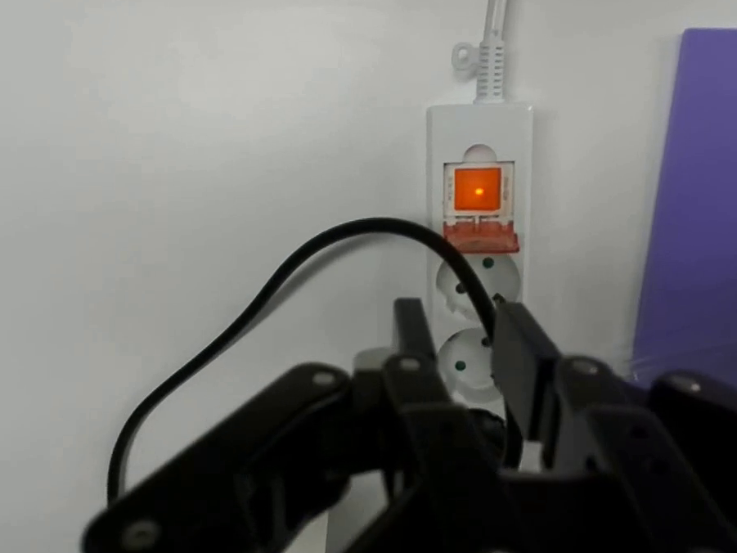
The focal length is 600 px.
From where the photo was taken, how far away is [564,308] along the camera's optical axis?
33.3 centimetres

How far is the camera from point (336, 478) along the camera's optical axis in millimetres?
108

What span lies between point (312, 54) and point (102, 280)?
18.0 centimetres

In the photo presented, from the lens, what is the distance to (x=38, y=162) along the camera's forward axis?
34.1cm

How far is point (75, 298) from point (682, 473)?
13.72 inches

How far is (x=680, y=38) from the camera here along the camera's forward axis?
0.296 m

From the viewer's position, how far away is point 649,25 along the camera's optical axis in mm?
296

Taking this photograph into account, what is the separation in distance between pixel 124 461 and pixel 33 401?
0.069 meters

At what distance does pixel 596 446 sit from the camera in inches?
4.09

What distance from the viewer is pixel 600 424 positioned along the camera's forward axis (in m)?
0.108

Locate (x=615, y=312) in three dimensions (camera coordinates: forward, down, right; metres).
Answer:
(0.330, 0.019, 0.134)

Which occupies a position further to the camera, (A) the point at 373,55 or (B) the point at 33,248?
(B) the point at 33,248

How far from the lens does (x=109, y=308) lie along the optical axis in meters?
0.356

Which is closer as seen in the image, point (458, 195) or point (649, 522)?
point (649, 522)

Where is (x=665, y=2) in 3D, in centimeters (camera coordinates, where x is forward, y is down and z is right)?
(29.4, -13.2, 14.3)

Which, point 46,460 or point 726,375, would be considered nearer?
point 726,375

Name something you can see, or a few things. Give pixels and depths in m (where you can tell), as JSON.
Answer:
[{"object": "black cord", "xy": [384, 224]}, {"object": "switch", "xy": [478, 190], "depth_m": 0.284}]
